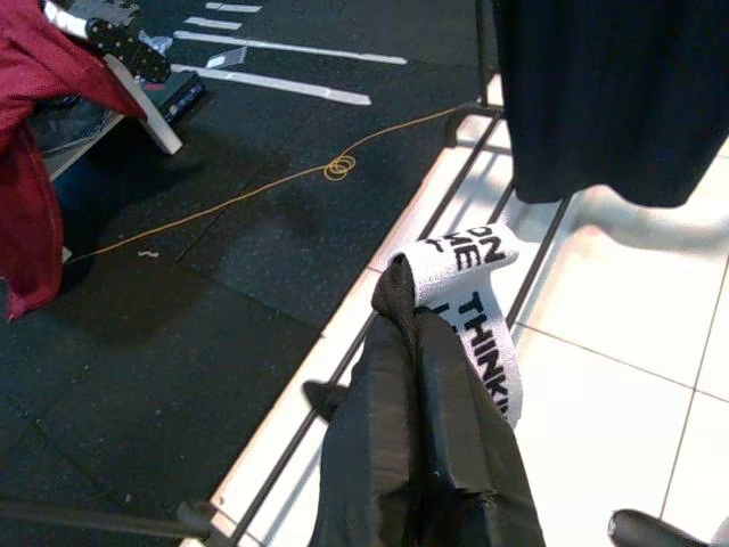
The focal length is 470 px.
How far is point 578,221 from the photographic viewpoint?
3.074 ft

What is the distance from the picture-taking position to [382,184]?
3.650ft

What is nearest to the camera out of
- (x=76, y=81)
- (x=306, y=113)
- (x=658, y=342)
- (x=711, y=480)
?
(x=711, y=480)

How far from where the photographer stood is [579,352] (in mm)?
791

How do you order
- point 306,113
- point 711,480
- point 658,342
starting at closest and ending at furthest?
point 711,480 → point 658,342 → point 306,113

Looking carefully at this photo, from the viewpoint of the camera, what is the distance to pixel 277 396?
0.866 m

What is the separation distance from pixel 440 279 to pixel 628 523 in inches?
28.22

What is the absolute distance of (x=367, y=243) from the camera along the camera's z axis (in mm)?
1020

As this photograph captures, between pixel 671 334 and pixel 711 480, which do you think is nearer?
pixel 711 480

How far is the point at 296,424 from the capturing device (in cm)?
83.1

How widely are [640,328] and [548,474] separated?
30.0 centimetres

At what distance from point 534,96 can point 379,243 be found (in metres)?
0.435

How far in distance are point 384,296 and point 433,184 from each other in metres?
1.025

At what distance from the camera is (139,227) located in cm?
121.1

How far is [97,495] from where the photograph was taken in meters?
0.831

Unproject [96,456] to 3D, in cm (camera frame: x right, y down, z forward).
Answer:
(-52.1, 34.9, 87.2)

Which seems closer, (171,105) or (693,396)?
(693,396)

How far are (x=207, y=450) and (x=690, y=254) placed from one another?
0.955m

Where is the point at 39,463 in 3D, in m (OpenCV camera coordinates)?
(-0.642, 0.369, 0.890)

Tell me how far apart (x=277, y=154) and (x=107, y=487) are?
0.858m

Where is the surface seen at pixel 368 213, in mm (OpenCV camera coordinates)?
(-3, -138, 1070)

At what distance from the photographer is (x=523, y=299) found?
854 millimetres

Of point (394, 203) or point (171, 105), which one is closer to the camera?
point (394, 203)
